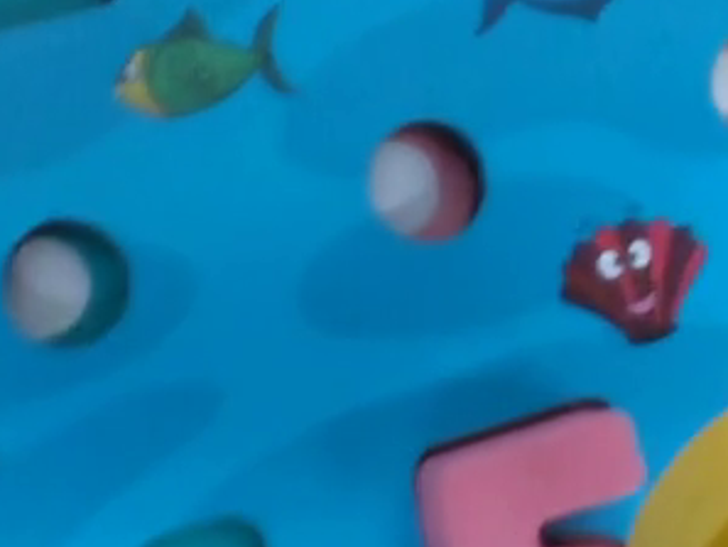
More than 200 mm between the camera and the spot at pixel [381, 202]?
no

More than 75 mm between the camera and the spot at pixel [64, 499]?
yes

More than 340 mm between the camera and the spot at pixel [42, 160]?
no

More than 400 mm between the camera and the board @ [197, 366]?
no

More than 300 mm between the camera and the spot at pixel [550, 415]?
no

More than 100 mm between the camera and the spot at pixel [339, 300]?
yes

